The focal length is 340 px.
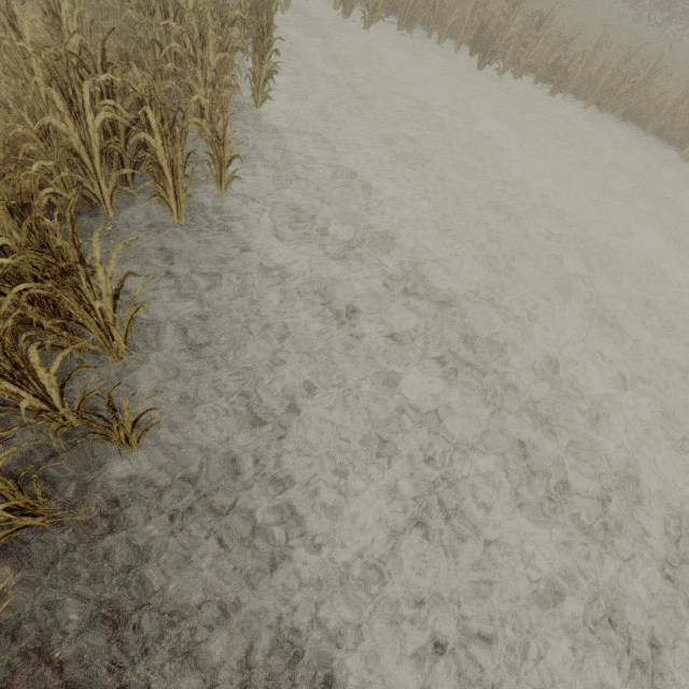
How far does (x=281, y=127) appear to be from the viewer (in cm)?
728

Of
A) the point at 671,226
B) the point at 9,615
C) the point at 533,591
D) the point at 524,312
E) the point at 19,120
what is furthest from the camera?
the point at 671,226

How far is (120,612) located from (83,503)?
3.15 ft

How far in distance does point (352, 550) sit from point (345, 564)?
0.15 meters

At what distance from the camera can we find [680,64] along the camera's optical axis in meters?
20.9

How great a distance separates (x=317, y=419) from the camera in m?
4.14

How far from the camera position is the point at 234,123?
6.86 metres

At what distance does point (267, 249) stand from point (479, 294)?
382cm

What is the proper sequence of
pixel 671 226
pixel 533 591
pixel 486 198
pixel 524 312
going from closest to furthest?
pixel 533 591 → pixel 524 312 → pixel 486 198 → pixel 671 226

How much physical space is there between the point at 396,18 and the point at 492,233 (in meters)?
11.6

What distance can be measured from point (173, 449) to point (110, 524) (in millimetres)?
781

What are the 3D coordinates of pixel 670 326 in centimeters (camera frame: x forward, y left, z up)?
(759, -717, 39)

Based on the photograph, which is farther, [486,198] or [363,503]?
[486,198]

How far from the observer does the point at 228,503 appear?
342 centimetres

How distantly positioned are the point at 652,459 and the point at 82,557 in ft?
24.3

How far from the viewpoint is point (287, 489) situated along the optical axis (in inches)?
144

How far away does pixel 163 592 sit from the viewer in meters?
2.94

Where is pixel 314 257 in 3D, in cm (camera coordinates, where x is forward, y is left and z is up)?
(555, 48, 140)

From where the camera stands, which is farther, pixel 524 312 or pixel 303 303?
pixel 524 312

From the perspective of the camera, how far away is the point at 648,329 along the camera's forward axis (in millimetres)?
7281

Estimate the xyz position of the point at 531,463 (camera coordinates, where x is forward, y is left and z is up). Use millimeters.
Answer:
(4684, -2539, -1617)

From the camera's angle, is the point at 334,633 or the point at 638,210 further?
the point at 638,210

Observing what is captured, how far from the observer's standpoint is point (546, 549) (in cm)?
410
